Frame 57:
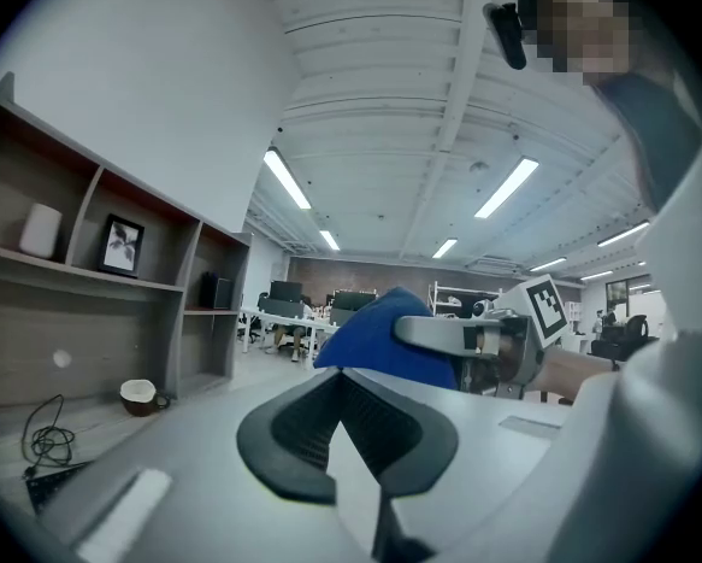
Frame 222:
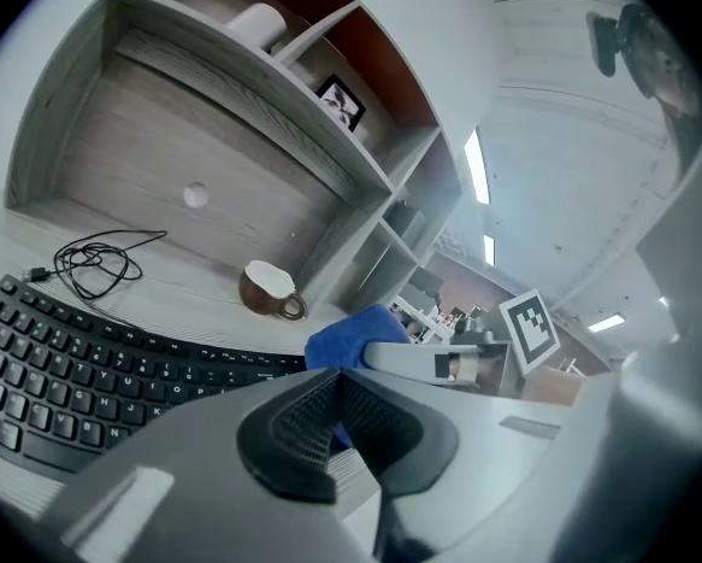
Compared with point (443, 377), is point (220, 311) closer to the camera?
no

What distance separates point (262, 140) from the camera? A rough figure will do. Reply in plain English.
Looks like 0.3 m.

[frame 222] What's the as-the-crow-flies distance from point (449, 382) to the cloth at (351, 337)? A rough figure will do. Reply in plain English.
Roughly 0.1 m in a straight line.

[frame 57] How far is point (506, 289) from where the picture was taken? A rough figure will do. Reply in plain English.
The camera is 4.6 m from point (506, 289).

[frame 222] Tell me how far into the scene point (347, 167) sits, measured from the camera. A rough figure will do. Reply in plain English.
Point (347, 167) sits about 0.4 m away.

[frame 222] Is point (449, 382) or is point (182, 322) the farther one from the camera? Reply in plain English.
Point (182, 322) is more distant.

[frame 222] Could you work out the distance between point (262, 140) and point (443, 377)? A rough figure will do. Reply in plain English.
That's roughly 0.5 m.

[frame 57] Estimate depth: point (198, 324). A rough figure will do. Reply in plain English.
Point (198, 324) sits about 0.6 m away.

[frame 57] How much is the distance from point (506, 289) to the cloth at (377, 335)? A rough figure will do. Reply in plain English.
About 6.5 m apart.

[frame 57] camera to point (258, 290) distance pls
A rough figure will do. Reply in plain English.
About 4.3 m from the camera.

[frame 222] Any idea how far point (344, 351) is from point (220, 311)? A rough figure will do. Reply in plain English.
Just about 0.2 m.

